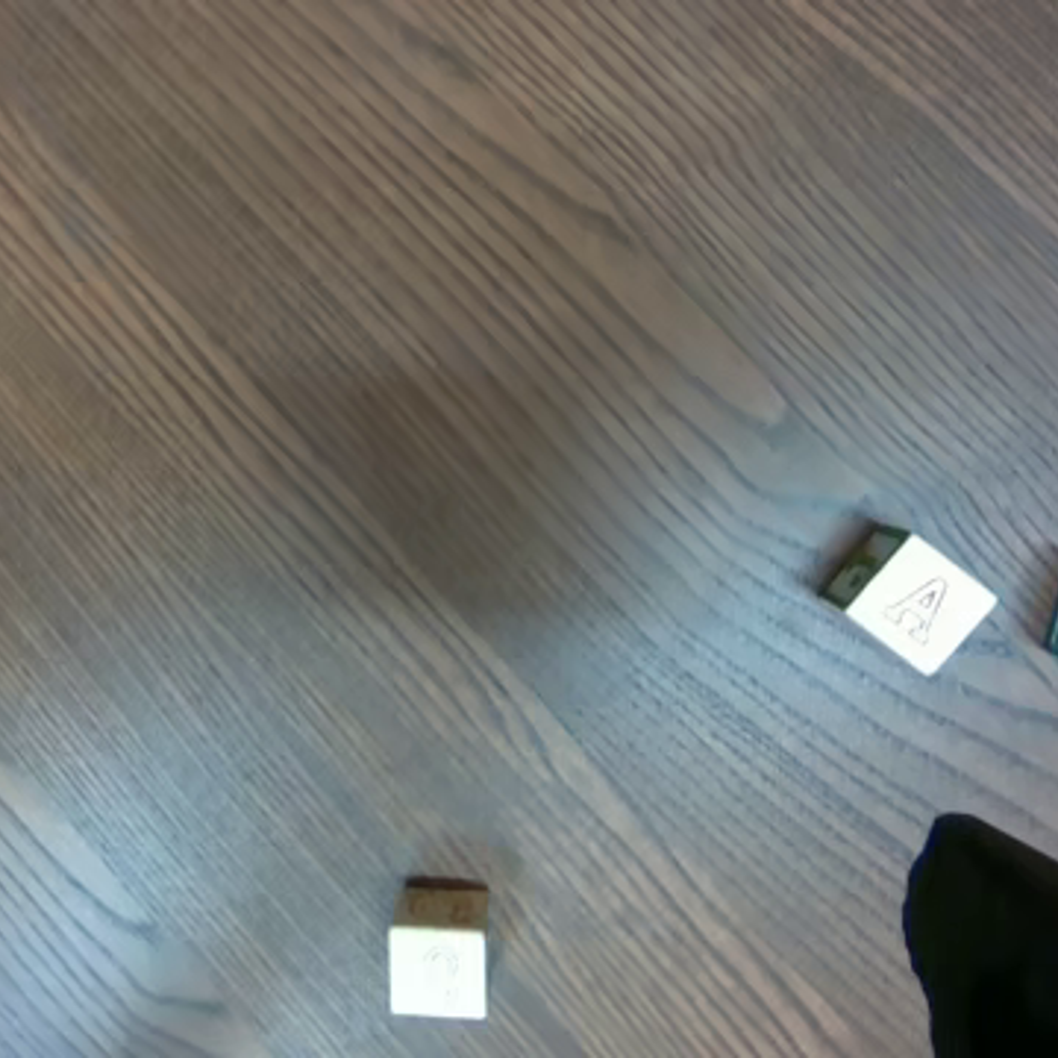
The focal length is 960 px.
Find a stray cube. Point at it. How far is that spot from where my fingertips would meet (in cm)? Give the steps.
Where the fingertips would meet: pixel (387, 869), depth ≈ 9.5 cm
Stray cube: pixel (900, 589), depth ≈ 27.1 cm
Ahead = object depth - fingertip depth = 27.1 - 9.5 = 17.6 cm
Right of the fingertips ≈ 14.5 cm
Down from the fingertips ≈ -1.7 cm
Distance = √(ahead² + right² + down²) = √(17.6² + 14.5² + (-1.7)²) = 22.9 cm
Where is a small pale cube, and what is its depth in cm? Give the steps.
Position in the image: (436, 938)
Edges: (389, 953), (486, 953)
Size in the image = 486 - 389 = 97 px
Physical size ≈ 3.1 cm
Distance from the camera = focal length · physical size / size in the image = 960 · 3.1 / 97 = 30.7 cm
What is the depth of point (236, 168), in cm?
32.3
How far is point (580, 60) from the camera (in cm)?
30.3
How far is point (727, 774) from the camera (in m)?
0.314
